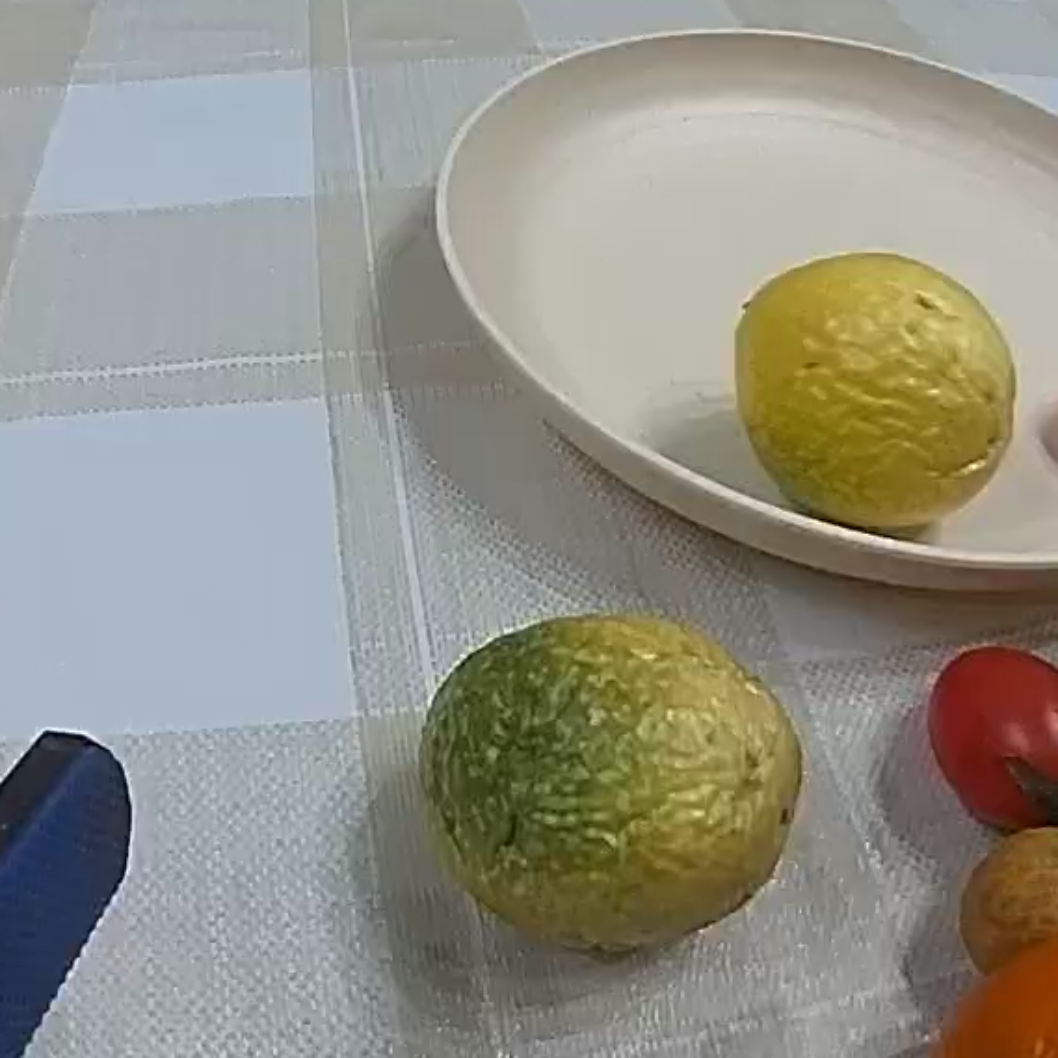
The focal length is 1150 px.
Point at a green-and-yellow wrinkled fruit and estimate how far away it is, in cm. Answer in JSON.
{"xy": [614, 778], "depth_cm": 12.6}
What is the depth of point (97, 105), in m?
0.305
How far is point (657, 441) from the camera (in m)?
0.224
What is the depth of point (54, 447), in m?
0.207
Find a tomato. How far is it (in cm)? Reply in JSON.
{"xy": [997, 703], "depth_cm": 16.2}
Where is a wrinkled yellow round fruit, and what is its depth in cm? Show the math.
Pixel: (872, 376)
Edges: (737, 393), (1014, 393)
Size in the image = 1014 - 737 = 277 px
True size ~ 4.8 cm
Depth = focal length * true size / size in the image = 1150 * 4.8 / 277 = 19.9 cm
